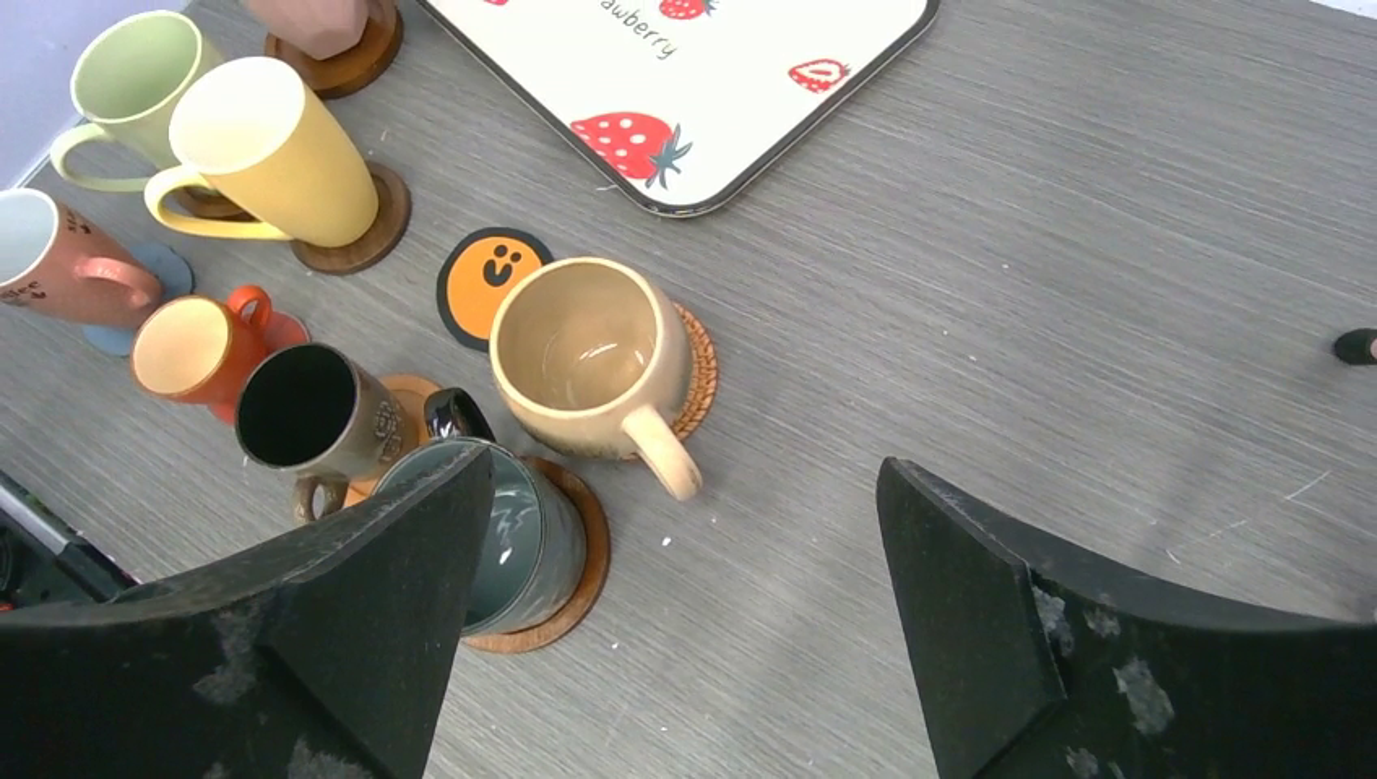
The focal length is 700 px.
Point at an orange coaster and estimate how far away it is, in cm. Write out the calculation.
Location: (487, 279)
Opposite edges: (448, 329), (520, 231)
Span in the image = √((520 - 448)² + (329 - 231)²) = 122 px
True span ≈ 8.1 cm
Depth = focal length · true span / span in the image = 700 · 8.1 / 122 = 46.5 cm
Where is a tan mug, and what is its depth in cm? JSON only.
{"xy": [585, 357], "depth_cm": 41.4}
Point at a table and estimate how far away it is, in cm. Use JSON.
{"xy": [1056, 325], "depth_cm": 40.7}
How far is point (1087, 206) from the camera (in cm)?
42.9
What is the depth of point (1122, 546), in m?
0.365
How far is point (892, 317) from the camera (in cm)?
42.2
